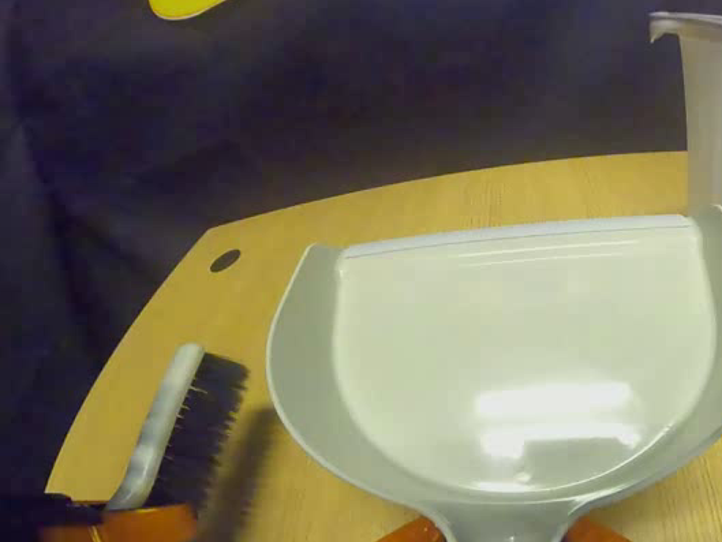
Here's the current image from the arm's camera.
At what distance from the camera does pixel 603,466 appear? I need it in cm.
Approx. 12.1 centimeters
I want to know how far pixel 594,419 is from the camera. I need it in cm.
Approx. 13.3 centimeters
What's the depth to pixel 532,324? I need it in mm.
Approx. 162 millimeters
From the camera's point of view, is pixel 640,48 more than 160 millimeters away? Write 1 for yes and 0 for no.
1
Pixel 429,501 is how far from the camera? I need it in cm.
Approx. 12.2 centimeters
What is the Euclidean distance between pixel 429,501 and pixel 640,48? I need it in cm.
Approx. 55.7 centimeters
